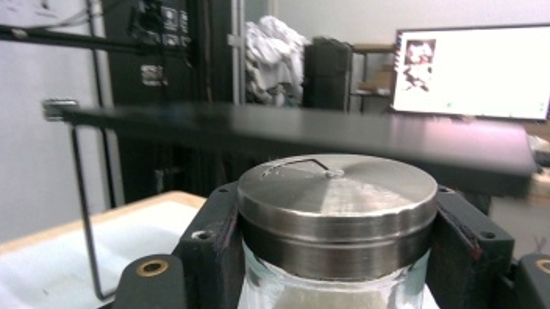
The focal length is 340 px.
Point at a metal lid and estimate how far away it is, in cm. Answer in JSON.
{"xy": [338, 209], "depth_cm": 7.2}
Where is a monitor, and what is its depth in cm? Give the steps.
Position in the image: (472, 71)
Opposite edges: (475, 114), (480, 27)
Size in the image = sqrt((480 - 475)**2 + (114 - 27)**2) = 87 px
True size ~ 33.3 cm
Distance from the camera = focal length * true size / size in the image = 340 * 33.3 / 87 = 130.1 cm
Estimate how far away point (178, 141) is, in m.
0.258
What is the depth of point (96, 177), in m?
1.841
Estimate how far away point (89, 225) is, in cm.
37.3
